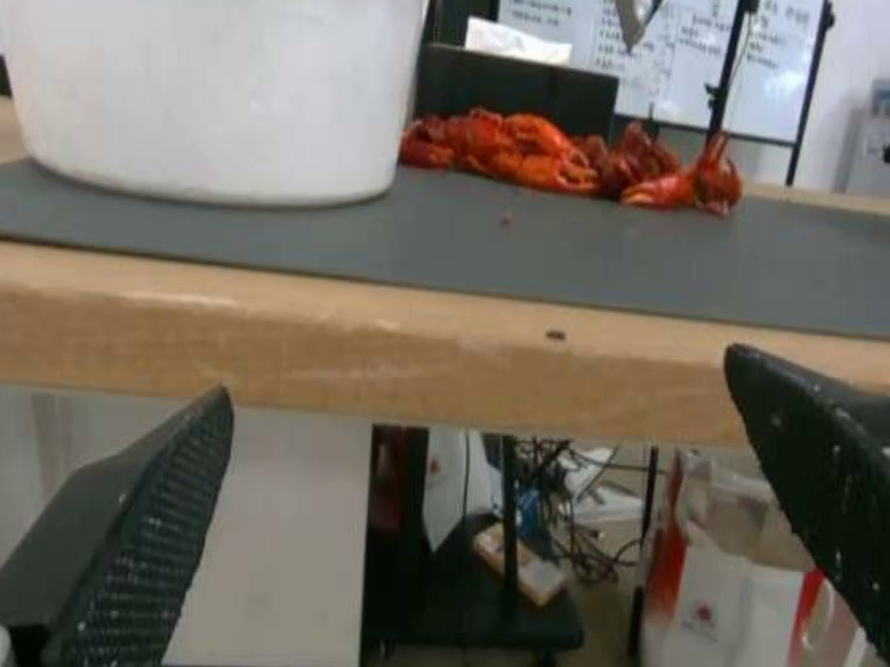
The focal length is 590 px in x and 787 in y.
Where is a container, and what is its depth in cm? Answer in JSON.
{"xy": [213, 44], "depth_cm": 22.8}
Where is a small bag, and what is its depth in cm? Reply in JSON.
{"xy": [753, 646], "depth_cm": 100.9}
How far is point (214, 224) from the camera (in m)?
0.230
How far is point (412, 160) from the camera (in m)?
0.452
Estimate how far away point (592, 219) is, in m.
0.351
